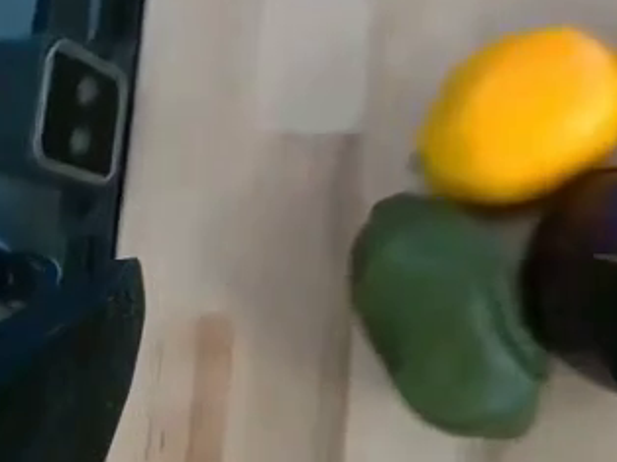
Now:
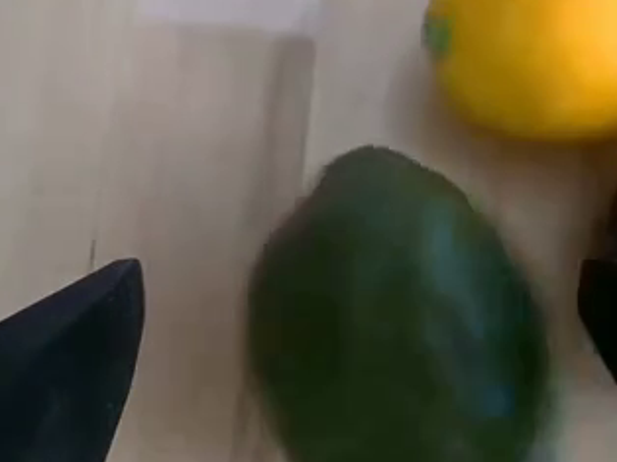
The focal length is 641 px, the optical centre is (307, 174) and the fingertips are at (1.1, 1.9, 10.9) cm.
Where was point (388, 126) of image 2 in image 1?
[411, 181]
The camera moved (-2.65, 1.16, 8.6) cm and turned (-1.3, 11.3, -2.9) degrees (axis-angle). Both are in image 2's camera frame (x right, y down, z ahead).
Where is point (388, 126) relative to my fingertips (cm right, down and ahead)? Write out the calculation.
Match in image 1: (411, 181)
Lens distortion: small
Corrected for the turn = (411, 181) rotated by (1.3, -11.3, 2.9) degrees = (284, 168)
Shift in x = 284 − 388 = -104 px
Pixels from centre = 284 − 307 = -23 px
Depth = (focal length × move right − pixels from centre × move ahead) / shift = (641 × (-2.65) − (-23) × 8.6) / (-104) = (-1698.65 − (-197.8)) / (-104) = -1500.85 / (-104) = 14.4 cm
Right of the camera = (x − centre x) × depth / focal length = (388 − 307) × 14.4 / 641 = 1.8 cm
Down from the camera = (y − centre y) × depth / focal length = (126 − 174) × 14.4 / 641 = -1.1 cm
Offset = (right, down, depth) − fingertips = (1.8, -1.1, 14.4) − (1.1, 1.9, 10.9) = (0.7, -3.0, 3.5) cm
Between the fingers? no
